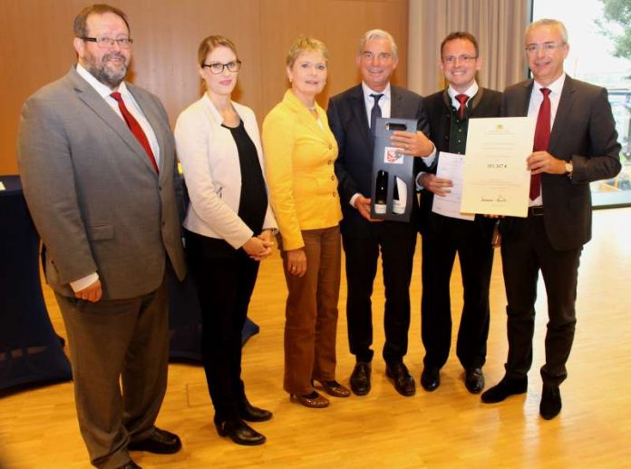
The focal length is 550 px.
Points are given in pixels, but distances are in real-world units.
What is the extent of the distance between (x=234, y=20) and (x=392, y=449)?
485cm

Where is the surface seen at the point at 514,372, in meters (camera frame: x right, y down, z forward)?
(1.01, 0.70, 2.79)

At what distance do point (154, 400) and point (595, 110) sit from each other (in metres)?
2.26

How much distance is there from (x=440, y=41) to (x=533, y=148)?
169 inches

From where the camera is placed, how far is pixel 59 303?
6.70 ft

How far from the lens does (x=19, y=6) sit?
17.3ft

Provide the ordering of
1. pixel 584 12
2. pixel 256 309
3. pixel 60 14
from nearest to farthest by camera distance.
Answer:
pixel 256 309
pixel 60 14
pixel 584 12

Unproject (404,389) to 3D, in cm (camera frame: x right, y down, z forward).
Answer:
(47, 82, 288)

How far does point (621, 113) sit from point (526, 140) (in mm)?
6264

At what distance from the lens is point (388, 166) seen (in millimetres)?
2582

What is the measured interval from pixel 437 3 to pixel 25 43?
4.41 meters

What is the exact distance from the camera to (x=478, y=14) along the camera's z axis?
650cm

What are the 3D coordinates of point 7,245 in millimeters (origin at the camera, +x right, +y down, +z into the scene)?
(-1592, 56, 2832)

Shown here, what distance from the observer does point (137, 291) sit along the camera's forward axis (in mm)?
2037

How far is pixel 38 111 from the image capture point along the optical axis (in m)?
1.79

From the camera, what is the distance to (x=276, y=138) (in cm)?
234

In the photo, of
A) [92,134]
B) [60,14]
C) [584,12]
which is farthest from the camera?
[584,12]

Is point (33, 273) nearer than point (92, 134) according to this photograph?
No

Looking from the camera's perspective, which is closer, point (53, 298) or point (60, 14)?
point (53, 298)

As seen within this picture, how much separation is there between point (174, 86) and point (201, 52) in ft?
12.8

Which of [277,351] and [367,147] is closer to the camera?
[367,147]

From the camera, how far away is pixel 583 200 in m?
2.45

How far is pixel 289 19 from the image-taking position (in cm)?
602
